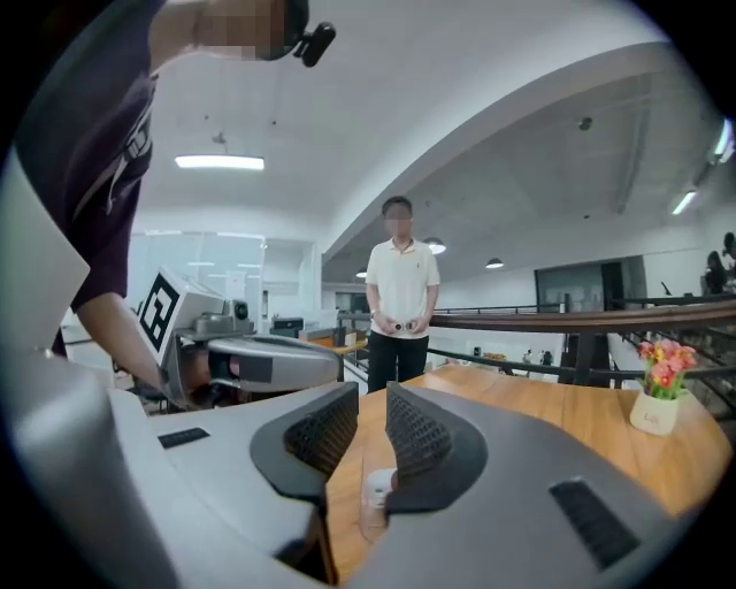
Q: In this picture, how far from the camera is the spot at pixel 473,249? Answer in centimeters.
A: ~596.7 cm
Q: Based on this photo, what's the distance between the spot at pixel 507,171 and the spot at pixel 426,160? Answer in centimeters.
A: ~290.6 cm
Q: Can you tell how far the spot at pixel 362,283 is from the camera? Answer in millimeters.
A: ~6958 mm
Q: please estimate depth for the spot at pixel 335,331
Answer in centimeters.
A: ~137.6 cm
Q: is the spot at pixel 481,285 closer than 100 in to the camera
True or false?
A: false
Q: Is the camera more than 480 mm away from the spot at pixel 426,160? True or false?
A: true
